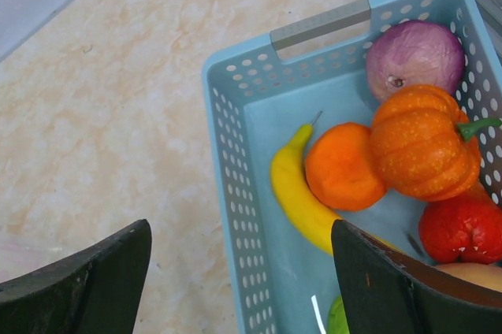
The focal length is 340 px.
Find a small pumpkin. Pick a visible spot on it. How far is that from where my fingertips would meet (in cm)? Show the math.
Where the fingertips would meet: at (240, 227), depth ≈ 14.9 cm
Small pumpkin: at (425, 148), depth ≈ 21.2 cm
Ahead = object depth − fingertip depth = 21.2 − 14.9 = 6.3 cm
Right of the fingertips ≈ 11.4 cm
Down from the fingertips ≈ -4.0 cm
Straight-line distance = √(ahead² + right² + down²) = √(6.3² + 11.4² + (-4.0)²) = 13.6 cm
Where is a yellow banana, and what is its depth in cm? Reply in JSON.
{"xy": [311, 217], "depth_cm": 28.6}
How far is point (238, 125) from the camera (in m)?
0.339
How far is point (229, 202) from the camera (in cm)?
27.4
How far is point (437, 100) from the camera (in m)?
0.220
